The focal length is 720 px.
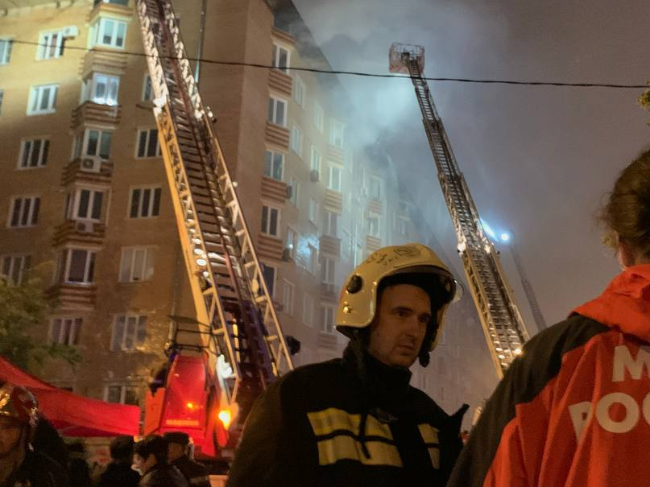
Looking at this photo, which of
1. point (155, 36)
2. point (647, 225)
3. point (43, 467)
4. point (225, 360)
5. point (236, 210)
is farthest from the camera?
point (155, 36)

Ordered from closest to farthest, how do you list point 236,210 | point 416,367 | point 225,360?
1. point 225,360
2. point 236,210
3. point 416,367

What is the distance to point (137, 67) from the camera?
2900 cm

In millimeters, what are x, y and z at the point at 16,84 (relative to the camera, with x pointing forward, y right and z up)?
(30382, -12374, 6445)

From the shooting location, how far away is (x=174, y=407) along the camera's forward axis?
10919 mm

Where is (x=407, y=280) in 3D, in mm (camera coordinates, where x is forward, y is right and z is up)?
(2945, 345, -154)

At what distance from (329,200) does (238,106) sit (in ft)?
26.1

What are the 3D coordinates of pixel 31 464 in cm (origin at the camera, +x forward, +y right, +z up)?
(377, -147, -111)

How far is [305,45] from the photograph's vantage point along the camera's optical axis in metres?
30.7

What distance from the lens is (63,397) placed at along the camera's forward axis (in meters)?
9.85

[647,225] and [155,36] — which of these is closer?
[647,225]

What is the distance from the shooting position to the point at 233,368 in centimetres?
1314

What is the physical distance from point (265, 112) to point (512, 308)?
13072 millimetres

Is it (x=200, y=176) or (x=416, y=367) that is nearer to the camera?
(x=200, y=176)

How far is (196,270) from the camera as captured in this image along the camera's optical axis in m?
14.7

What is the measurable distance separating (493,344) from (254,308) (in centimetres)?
829

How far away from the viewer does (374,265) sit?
294cm

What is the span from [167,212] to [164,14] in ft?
24.3

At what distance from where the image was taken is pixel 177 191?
53.4 ft

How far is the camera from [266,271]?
26441 mm

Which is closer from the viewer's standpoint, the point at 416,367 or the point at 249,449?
the point at 249,449

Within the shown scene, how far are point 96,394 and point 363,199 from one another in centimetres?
1750

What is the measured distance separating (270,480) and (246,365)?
37.0 feet
